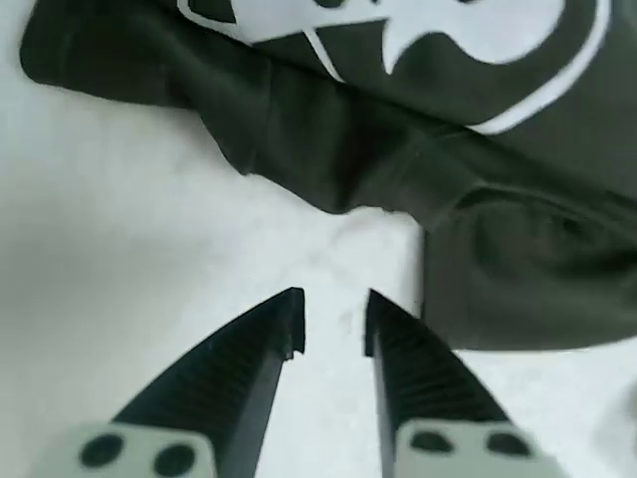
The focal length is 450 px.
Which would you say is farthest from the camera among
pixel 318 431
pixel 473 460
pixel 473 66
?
pixel 318 431

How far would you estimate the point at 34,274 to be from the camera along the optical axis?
0.175m

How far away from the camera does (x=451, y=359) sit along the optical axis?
0.100 metres

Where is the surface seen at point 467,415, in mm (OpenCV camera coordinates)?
(25, 32, 83)

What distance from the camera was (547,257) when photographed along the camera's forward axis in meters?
0.185

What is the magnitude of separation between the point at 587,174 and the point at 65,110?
200 millimetres

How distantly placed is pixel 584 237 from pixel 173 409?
0.552 feet

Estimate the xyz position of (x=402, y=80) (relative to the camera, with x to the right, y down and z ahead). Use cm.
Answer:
(2.6, -5.6, 15.7)

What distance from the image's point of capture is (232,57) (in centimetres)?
16.2

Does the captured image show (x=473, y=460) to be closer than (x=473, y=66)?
Yes

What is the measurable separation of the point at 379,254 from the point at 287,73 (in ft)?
0.257

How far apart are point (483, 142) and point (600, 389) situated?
123 millimetres

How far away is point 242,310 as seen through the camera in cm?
18.3

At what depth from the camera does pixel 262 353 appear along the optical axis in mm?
104

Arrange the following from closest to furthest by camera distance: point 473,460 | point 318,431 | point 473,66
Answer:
point 473,460 < point 473,66 < point 318,431

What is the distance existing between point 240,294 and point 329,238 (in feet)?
0.140

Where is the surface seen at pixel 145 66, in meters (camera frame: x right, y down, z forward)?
(-0.067, -0.063, 0.164)

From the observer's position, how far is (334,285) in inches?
7.24

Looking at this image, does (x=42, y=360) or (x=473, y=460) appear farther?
(x=42, y=360)

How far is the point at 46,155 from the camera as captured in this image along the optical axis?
169mm

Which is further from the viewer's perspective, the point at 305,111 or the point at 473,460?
the point at 305,111

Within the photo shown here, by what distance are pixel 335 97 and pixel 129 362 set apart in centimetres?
13.3

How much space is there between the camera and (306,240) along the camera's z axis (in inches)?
7.10
